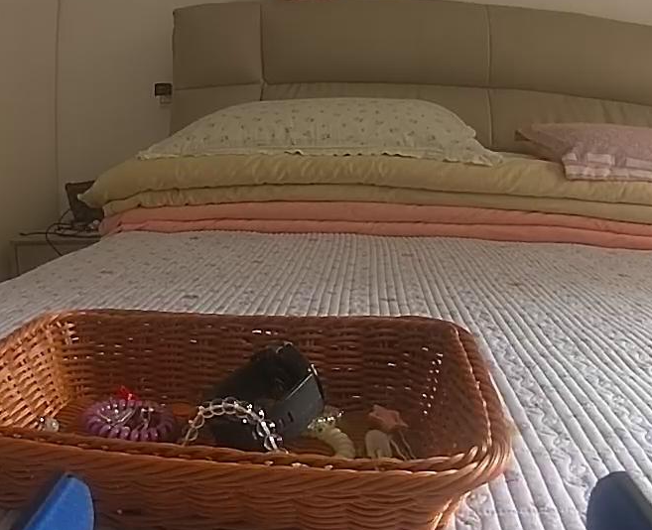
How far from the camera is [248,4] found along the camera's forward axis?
69.92 inches

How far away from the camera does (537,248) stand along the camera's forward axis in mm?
1099

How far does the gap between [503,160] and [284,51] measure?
849mm

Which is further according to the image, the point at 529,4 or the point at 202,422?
the point at 529,4

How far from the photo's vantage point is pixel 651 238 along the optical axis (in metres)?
1.144

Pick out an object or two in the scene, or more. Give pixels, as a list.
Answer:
- purple coiled band (129,421)
- silver chain bracelet (228,409)

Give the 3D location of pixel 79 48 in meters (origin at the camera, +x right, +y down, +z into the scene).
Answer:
(-0.882, -0.791, 1.983)

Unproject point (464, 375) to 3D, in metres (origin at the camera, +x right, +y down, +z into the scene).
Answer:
(0.070, 0.056, 0.301)

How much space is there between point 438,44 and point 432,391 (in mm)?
1541

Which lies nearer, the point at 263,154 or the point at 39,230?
the point at 263,154

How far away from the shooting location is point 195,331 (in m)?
0.399

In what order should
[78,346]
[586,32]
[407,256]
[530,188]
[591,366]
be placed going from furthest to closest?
[586,32], [530,188], [407,256], [591,366], [78,346]

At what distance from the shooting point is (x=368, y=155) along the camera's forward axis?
47.45 inches

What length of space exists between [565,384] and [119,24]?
1999 mm

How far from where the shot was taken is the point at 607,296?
0.744 m

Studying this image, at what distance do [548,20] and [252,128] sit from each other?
1027 mm

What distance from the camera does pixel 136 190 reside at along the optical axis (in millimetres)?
1246

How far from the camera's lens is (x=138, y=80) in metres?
1.986
